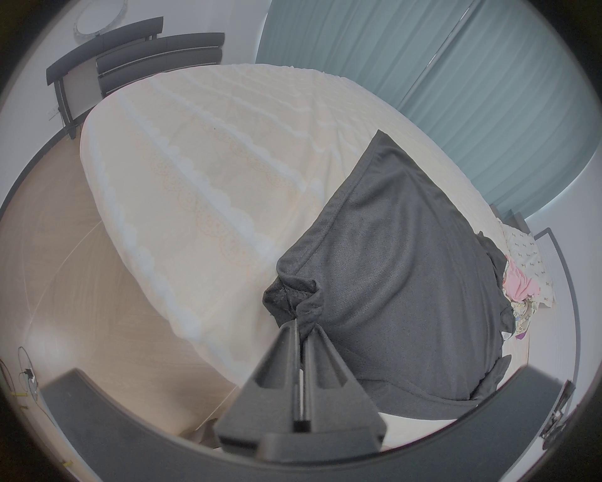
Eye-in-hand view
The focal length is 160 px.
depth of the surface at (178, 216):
11 centimetres
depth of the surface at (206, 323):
9 centimetres
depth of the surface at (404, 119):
72 centimetres
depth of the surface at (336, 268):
13 centimetres
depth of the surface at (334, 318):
11 centimetres
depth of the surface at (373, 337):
11 centimetres
